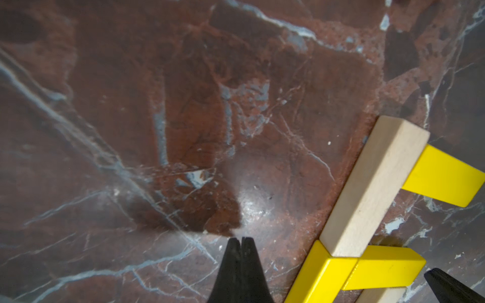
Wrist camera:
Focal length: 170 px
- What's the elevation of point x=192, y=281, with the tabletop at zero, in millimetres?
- 0 millimetres
